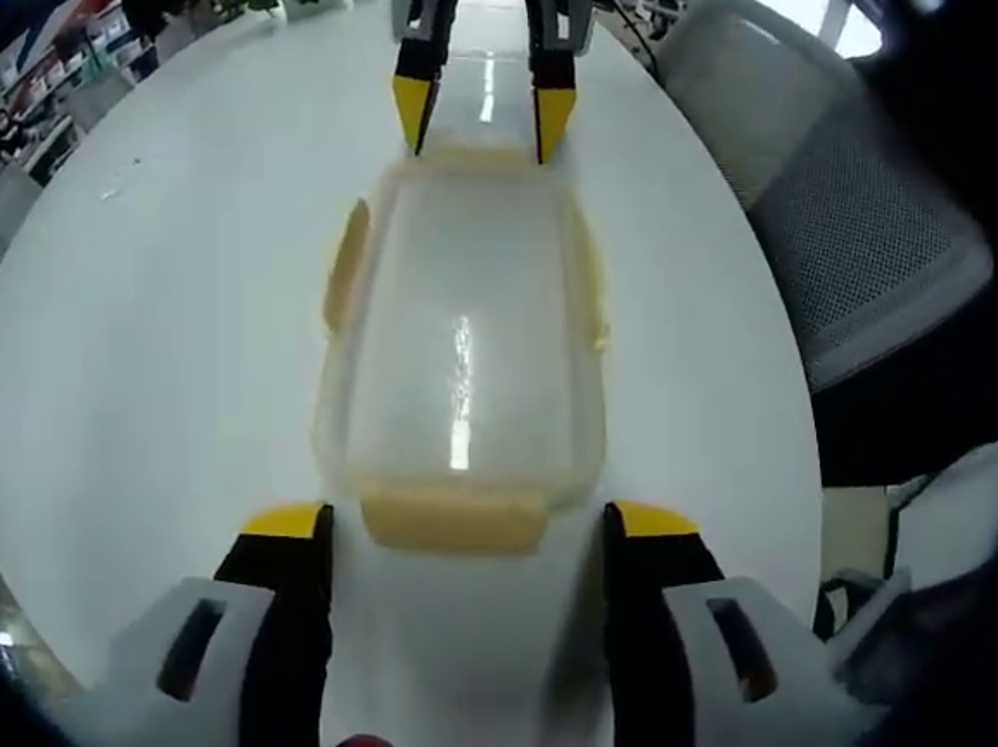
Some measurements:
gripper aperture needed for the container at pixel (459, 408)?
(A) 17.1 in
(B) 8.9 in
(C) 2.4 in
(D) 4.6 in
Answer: D
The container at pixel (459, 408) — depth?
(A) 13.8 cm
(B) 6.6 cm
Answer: A
